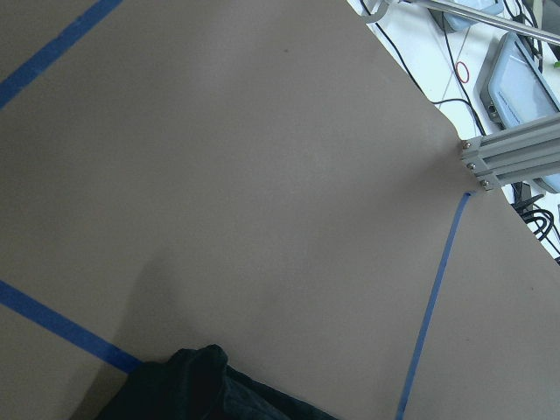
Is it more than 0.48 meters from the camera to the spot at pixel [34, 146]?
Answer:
No.
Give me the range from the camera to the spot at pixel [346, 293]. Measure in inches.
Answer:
14.3 inches.
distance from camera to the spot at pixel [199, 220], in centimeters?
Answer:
29.4 centimeters.
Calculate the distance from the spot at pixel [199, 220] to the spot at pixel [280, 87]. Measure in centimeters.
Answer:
14.5 centimeters.
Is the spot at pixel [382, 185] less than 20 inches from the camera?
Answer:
Yes.
